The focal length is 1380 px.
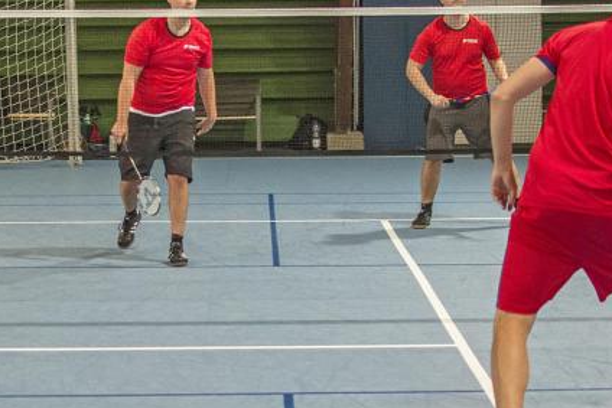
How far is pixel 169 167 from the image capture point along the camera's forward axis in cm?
949

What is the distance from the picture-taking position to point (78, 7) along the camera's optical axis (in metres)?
18.2

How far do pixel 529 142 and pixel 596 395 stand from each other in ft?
36.8

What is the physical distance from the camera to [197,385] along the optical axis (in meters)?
6.29

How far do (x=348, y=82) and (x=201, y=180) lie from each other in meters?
3.57

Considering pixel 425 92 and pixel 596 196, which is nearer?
pixel 596 196

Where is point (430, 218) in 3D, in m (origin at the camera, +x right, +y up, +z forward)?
(1.00, -0.11, 11.20)

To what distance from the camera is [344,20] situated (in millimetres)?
17378

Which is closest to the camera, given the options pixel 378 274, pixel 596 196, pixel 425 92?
pixel 596 196

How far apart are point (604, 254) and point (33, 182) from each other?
34.7ft

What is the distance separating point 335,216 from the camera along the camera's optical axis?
11.8 metres

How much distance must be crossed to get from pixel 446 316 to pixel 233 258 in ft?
7.83

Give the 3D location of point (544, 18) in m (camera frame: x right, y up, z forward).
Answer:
(3.15, 2.46, 18.40)

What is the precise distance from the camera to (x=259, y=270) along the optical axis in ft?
30.4

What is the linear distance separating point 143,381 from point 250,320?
1.40 metres

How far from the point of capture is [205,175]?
15372mm

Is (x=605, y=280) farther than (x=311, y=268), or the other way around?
(x=311, y=268)

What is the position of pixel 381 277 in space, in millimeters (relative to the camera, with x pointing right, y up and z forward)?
(483, -471, 8914)

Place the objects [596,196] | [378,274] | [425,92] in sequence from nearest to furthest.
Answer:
[596,196]
[378,274]
[425,92]

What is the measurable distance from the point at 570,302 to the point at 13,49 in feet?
36.7

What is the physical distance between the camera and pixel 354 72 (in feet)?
58.5

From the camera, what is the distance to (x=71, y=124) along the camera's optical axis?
1652 cm
